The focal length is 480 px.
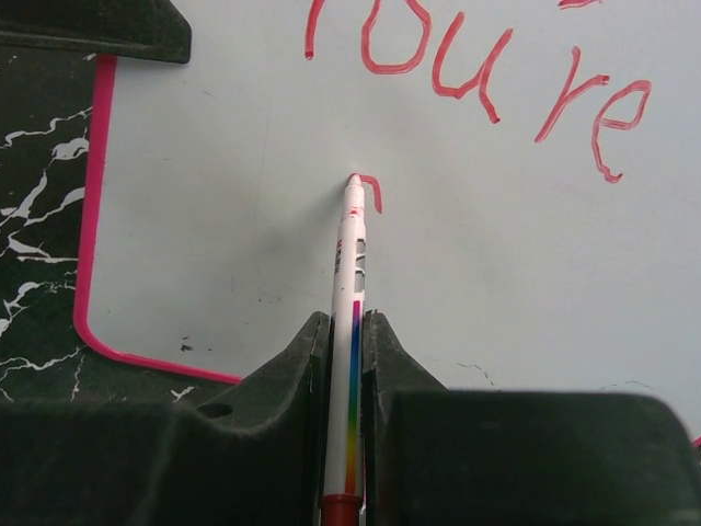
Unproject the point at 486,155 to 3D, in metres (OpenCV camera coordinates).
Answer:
(0.056, -0.044, 0.192)

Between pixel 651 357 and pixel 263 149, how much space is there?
0.825ft

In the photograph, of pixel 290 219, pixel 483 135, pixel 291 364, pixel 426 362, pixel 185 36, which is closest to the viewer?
pixel 291 364

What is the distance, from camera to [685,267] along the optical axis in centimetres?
23.1

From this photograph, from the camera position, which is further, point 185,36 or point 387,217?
point 387,217

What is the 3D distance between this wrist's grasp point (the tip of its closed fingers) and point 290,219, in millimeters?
74

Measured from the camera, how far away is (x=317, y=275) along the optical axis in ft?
0.746

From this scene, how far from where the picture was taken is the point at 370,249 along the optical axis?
219 millimetres

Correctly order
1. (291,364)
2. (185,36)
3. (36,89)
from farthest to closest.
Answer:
(36,89)
(185,36)
(291,364)

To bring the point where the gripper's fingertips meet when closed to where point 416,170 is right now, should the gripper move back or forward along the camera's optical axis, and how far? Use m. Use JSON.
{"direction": "forward", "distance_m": 0.046}

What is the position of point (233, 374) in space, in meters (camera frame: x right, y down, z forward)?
(-0.065, 0.062, 0.266)

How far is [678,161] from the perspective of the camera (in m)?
0.195

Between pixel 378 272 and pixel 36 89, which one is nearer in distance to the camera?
pixel 378 272

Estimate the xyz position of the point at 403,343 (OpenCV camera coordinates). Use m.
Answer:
(0.029, 0.044, 0.258)

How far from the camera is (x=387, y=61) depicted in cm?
16.9

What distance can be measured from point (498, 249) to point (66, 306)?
9.34 inches

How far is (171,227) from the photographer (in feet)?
0.681

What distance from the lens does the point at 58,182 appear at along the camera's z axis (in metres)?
0.284

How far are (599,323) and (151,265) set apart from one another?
0.763 ft

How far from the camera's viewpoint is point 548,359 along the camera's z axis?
27.0 cm

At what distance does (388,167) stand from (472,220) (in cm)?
4.7

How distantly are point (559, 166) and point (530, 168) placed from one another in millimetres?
12

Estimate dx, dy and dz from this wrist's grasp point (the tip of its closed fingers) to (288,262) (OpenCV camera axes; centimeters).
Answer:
(-2.8, -2.0, 7.3)

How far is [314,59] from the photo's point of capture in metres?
0.168

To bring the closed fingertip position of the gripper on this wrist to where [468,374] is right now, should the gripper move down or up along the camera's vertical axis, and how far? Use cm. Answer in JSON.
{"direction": "down", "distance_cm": 4.6}

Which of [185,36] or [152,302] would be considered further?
[152,302]

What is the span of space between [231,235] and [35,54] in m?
0.199
